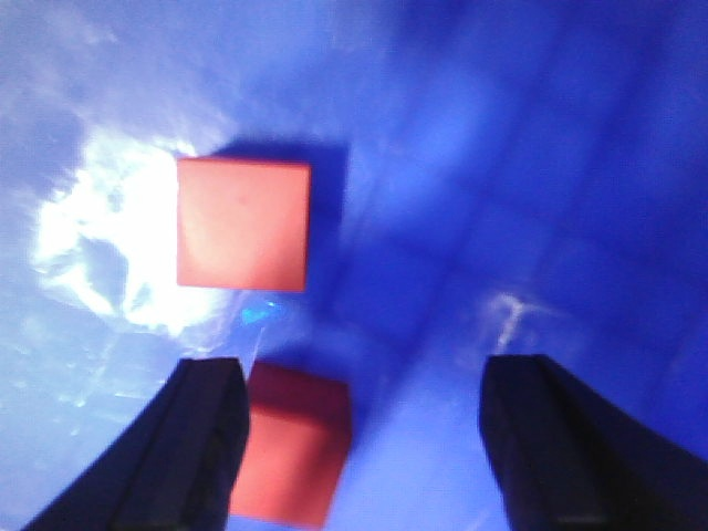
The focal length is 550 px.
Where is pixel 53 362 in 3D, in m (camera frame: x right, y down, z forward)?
(-0.108, 0.041, 0.199)

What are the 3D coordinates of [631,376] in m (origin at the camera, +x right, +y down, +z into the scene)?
(0.107, 0.050, 0.215)

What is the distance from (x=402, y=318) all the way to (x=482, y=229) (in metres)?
0.045

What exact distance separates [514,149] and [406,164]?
4.0cm

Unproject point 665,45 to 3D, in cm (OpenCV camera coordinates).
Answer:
(11.2, -7.2, 19.9)

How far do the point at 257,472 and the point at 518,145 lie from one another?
142 mm

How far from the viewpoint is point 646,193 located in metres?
0.206

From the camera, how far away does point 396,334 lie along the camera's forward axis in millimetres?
206

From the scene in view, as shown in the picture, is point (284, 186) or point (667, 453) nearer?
point (667, 453)

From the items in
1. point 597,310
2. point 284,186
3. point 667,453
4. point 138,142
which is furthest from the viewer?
point 597,310

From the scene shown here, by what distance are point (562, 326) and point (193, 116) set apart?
15.6cm

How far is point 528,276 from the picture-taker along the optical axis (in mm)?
207

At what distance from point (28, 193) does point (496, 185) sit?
0.537 ft

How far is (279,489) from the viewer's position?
0.170 m

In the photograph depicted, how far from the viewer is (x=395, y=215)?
0.200 meters

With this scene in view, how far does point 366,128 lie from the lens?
195 millimetres

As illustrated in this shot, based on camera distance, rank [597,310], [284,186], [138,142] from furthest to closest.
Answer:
[597,310]
[138,142]
[284,186]

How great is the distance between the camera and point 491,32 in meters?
0.193

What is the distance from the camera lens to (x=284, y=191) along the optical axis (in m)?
0.160

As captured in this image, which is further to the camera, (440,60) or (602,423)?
(440,60)

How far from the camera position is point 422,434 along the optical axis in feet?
0.697

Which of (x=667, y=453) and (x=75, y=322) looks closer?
(x=667, y=453)

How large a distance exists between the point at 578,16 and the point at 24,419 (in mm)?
246
